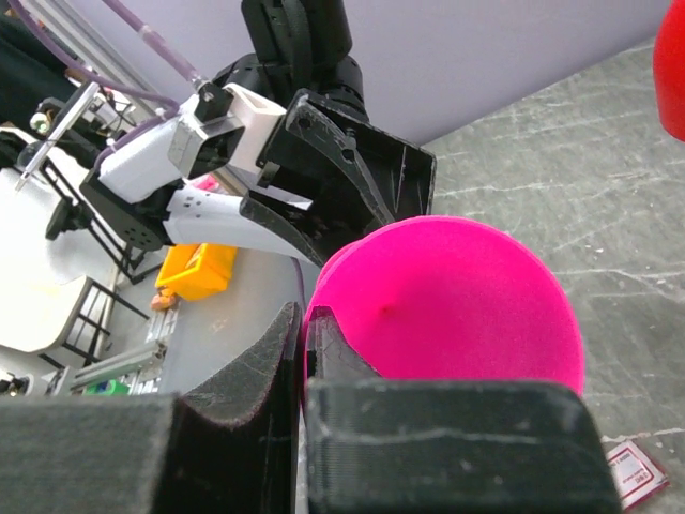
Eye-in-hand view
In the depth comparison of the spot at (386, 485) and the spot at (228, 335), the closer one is the spot at (386, 485).
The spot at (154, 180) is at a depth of 0.497m.
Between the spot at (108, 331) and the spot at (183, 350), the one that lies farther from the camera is the spot at (108, 331).
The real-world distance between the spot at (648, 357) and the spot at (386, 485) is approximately 0.482m.
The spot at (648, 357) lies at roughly 0.422m from the camera.
